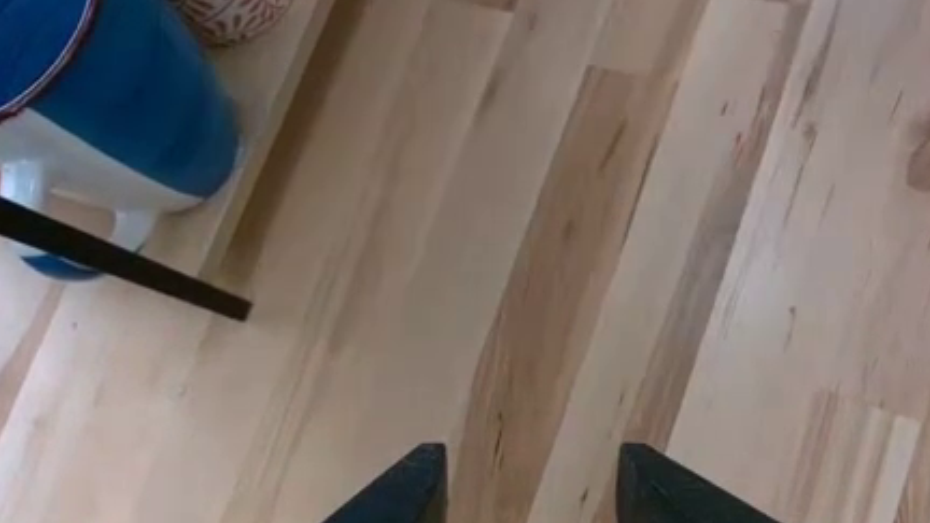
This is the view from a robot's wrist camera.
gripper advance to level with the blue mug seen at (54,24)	17.7 centimetres
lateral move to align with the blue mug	left 16.3 centimetres
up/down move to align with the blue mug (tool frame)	up 8.2 centimetres
